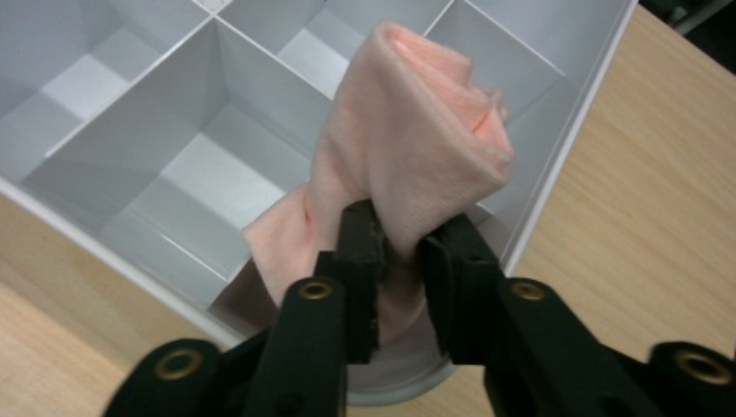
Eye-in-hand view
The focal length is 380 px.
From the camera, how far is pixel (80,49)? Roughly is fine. about 17cm
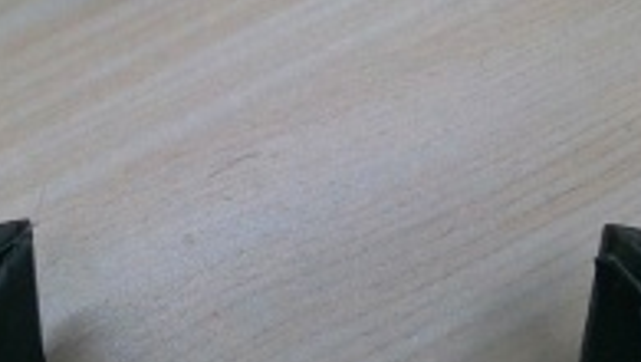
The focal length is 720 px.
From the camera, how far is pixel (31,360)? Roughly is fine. about 8cm
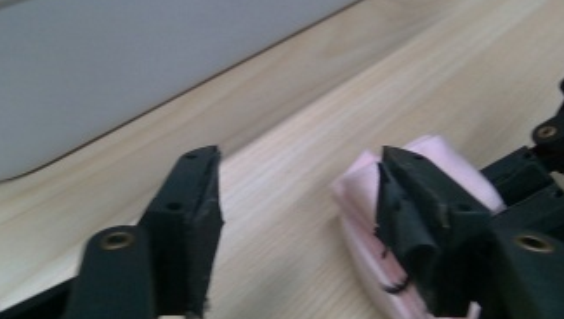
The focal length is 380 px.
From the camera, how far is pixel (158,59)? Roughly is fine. about 15cm
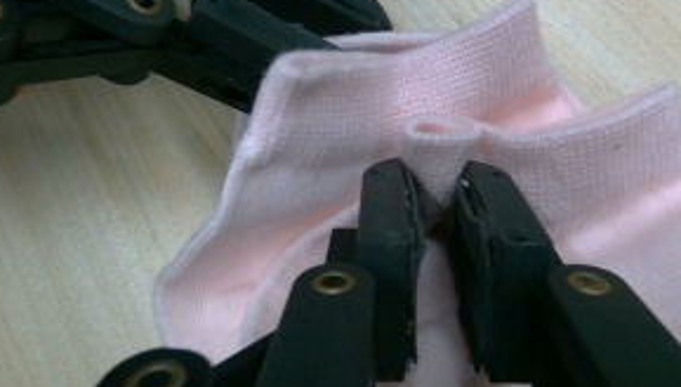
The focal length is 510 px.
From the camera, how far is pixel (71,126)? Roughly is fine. about 14cm
